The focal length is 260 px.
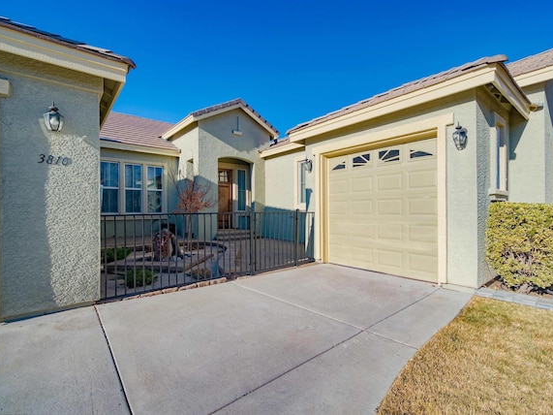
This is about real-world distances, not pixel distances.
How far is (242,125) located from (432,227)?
28.8ft

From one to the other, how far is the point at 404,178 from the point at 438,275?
2062 millimetres

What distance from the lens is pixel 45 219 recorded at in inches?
149

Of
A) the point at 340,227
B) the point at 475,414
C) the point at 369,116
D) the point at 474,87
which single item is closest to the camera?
the point at 475,414

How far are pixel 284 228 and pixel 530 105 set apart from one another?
804cm

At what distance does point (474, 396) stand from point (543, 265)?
12.3 feet

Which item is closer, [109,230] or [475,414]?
[475,414]

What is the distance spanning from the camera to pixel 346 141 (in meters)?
6.56

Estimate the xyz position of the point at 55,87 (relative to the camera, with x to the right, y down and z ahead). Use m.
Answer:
(-3.18, -1.73, 3.91)

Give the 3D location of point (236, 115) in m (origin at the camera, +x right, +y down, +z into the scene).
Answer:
(-1.67, -3.90, 11.31)

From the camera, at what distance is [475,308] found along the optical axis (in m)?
3.94

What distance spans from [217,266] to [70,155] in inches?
126

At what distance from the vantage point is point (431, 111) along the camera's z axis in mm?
5157

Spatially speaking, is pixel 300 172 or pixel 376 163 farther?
pixel 300 172

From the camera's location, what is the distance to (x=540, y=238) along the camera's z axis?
4.38m

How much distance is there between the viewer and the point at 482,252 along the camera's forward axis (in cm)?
474

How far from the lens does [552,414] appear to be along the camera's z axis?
1907 mm

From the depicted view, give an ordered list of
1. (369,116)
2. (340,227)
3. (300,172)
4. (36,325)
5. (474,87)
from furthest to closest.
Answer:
(300,172)
(340,227)
(369,116)
(474,87)
(36,325)

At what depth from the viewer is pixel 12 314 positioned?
361 centimetres

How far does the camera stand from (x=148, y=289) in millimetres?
4978

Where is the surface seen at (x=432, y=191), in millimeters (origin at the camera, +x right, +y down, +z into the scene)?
(3118, -319, 5176)

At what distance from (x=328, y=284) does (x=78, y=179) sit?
4619 mm

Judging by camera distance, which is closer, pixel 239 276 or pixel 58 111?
pixel 58 111
